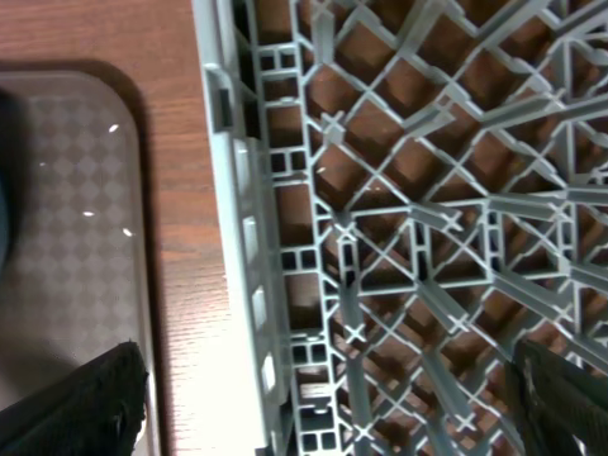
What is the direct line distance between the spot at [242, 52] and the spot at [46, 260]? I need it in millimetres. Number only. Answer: 207
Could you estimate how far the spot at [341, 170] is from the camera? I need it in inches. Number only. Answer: 11.1
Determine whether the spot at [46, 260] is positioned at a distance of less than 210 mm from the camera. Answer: no
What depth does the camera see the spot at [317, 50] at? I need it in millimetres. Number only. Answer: 243
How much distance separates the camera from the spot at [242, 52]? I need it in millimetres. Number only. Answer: 260
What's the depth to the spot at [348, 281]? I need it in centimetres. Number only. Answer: 28.4
